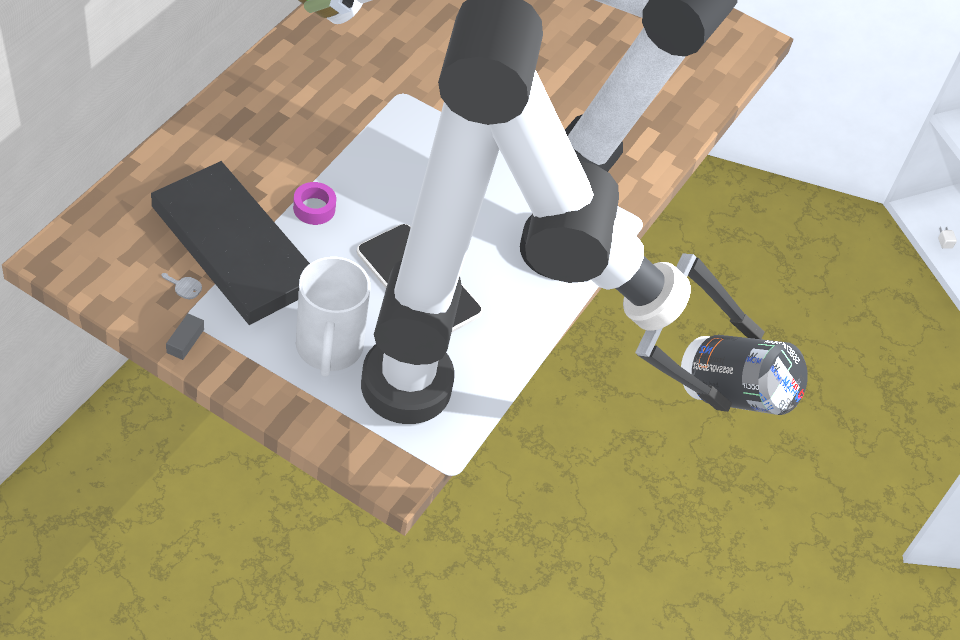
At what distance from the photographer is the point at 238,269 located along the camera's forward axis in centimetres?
174.6

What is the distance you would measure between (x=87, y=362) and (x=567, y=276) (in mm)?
1315

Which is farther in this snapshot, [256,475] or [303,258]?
[256,475]

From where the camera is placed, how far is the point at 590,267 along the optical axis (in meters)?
1.414

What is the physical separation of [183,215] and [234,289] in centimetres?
11.8

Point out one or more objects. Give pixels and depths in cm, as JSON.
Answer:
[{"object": "mug", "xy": [332, 329], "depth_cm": 163.4}]

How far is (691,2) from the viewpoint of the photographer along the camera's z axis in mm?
1457

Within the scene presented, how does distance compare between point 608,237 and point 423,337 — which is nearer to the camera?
point 608,237

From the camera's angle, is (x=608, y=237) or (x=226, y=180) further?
(x=226, y=180)

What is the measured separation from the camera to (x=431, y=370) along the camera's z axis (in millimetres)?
1653

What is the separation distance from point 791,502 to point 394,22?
111.5 cm

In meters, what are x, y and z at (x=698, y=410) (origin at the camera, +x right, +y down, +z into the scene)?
(0.377, 0.156, 2.749)

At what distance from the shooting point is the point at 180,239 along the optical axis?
178.7 centimetres

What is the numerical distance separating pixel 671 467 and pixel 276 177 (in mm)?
1064

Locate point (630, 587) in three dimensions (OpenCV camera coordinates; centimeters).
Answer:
(23.9, 42.4, 252.6)

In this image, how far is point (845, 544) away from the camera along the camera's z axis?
262.5 centimetres

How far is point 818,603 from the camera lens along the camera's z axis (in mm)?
2552

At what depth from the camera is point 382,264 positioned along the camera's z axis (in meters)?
1.798
